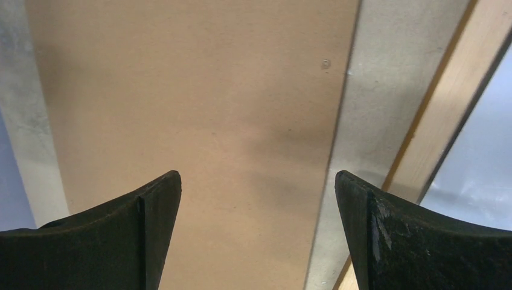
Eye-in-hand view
Prompt: how much further forward from the jaw tips to the plain brown backing board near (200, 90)
[a] 7.5 cm
[b] 5.0 cm
[c] 11.4 cm
[d] 3.3 cm
Response: a

Prompt: State the lateral offset of the plain brown backing board with respect to the gripper tips.
[a] 4.4 cm right
[b] 4.4 cm left
Response: b

